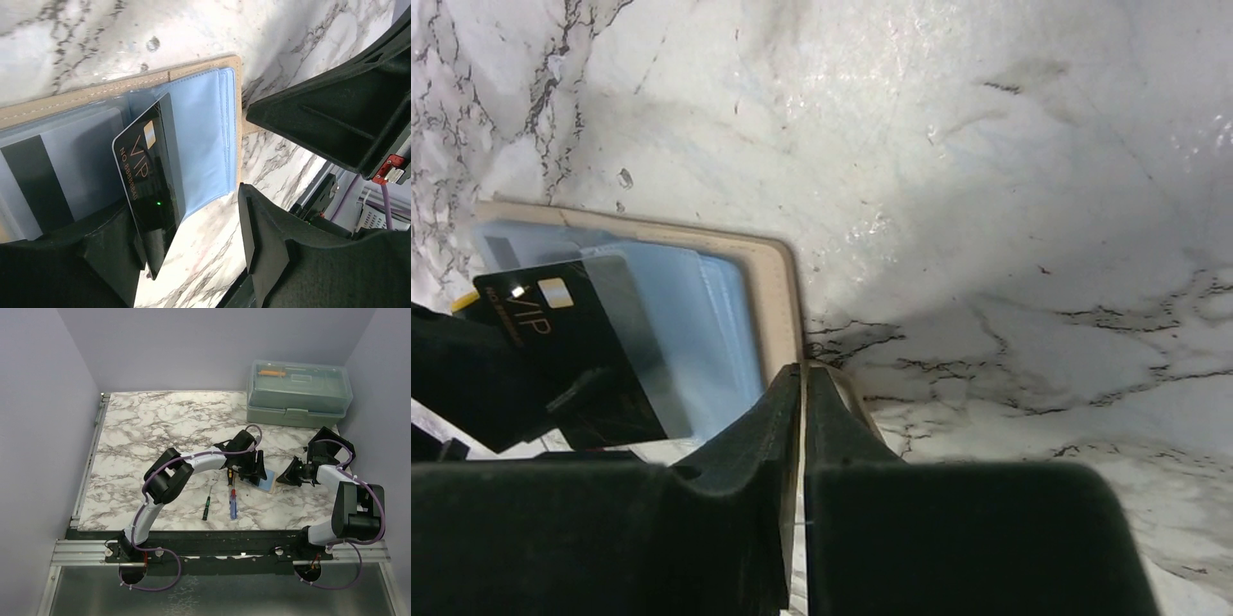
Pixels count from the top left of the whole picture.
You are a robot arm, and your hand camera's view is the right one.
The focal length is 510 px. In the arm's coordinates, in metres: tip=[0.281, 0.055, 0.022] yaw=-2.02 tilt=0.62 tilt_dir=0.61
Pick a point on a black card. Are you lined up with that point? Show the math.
Black card: pixel (565, 334)
Where the gripper would land if lowered straight down: (811, 372)
Offset right in the image: about -0.096 m
Offset up in the image: about -0.008 m, after correcting for the viewing angle (in raw pixels, the point is above the landing spot)
Image right, in the arm's axes = (cos(yaw), sin(yaw)) = (cos(-2.02), sin(-2.02)) = (-0.434, -0.901)
Image up, in the arm's axes = (-sin(yaw), cos(yaw)) = (0.901, -0.434)
Move = offset right * image right + offset up * image up = -0.096 * (-0.434, -0.901) + (-0.008) * (0.901, -0.434) = (0.034, 0.090) m
Target = tip + move = (0.281, 0.055) + (0.034, 0.090) = (0.315, 0.145) m
Distance to move = sqrt(0.034^2 + 0.090^2) = 0.096 m
Lined up (within 0.02 m)? 0.096 >= 0.02, so no
